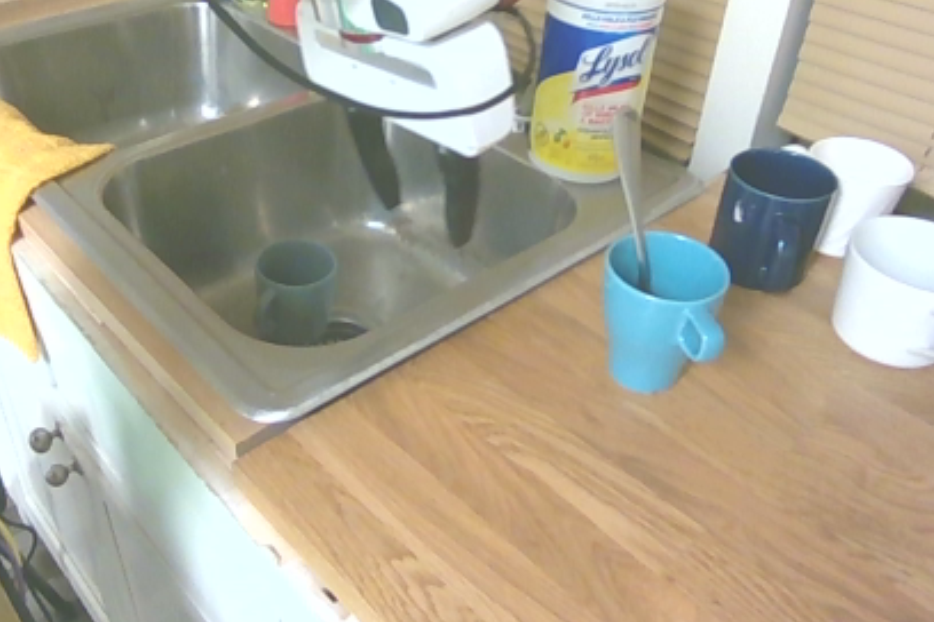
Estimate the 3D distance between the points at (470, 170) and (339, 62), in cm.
12.3
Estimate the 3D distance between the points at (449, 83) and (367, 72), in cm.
10.1
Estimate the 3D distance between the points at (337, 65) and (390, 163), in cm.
9.3
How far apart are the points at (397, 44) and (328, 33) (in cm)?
10.7
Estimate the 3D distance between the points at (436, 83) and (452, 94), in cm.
2.6
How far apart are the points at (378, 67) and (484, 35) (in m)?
0.090
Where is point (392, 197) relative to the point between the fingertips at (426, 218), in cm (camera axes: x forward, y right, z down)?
2.6, -2.5, -1.8
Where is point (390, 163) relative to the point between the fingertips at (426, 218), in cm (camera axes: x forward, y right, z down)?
1.1, -2.8, -4.3
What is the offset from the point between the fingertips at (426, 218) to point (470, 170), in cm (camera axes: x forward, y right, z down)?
-7.5, 2.4, -2.9
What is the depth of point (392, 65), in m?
0.587
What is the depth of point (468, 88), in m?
0.531
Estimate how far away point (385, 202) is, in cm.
71.2
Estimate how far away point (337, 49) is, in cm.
63.7
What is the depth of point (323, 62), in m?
0.661
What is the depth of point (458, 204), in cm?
62.5
